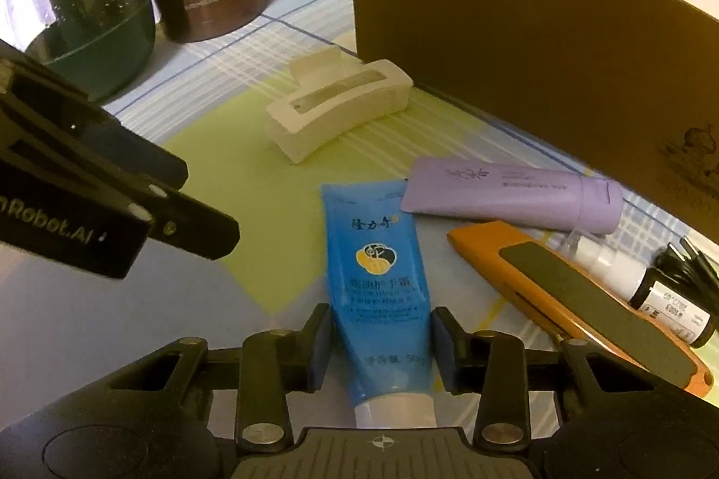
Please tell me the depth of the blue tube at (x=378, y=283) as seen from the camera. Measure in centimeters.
Roughly 15 cm from the viewpoint.

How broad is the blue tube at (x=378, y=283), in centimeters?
Somewhere near 4 cm.

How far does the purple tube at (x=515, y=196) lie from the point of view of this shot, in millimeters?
About 190 mm.

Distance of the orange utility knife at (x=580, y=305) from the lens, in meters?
Roughly 0.16 m.

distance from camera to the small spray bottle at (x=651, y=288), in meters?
It's about 0.15 m away.

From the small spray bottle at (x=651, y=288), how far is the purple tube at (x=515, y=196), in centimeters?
They're about 8 cm apart.

